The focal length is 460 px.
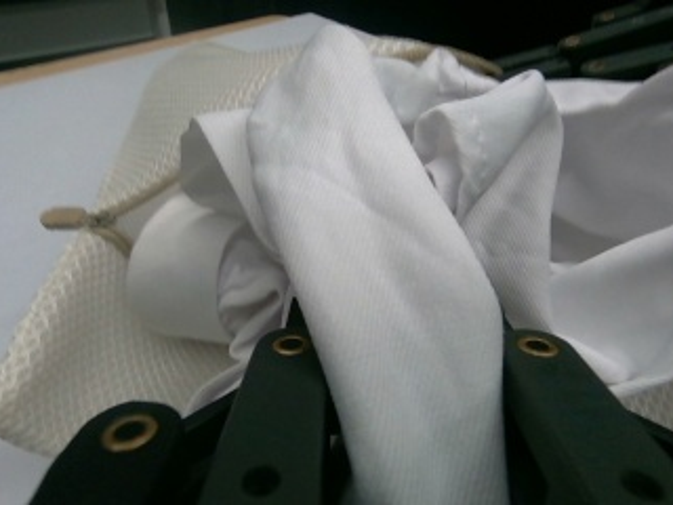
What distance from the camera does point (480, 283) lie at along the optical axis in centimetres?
7.6

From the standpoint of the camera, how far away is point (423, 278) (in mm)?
75

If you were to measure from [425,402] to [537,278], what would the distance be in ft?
0.121

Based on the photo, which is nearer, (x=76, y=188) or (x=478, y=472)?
(x=478, y=472)

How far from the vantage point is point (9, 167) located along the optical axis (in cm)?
28.8

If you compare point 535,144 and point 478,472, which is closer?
point 478,472

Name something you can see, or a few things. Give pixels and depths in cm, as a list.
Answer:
- garment [402, 211]: 7.8 cm

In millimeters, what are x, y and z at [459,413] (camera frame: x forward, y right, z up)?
(70, 19, -25)

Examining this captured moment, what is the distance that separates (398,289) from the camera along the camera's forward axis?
2.94 inches

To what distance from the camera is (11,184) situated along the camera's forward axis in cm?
27.6

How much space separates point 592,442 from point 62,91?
1.392 feet

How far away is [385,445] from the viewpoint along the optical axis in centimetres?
6.6

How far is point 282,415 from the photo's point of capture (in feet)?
0.201

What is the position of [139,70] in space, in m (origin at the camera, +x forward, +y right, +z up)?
(0.400, -0.172, 0.159)

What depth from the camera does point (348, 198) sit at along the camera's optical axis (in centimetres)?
7.9

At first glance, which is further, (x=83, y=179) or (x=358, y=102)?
(x=83, y=179)

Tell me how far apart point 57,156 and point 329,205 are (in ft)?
0.952
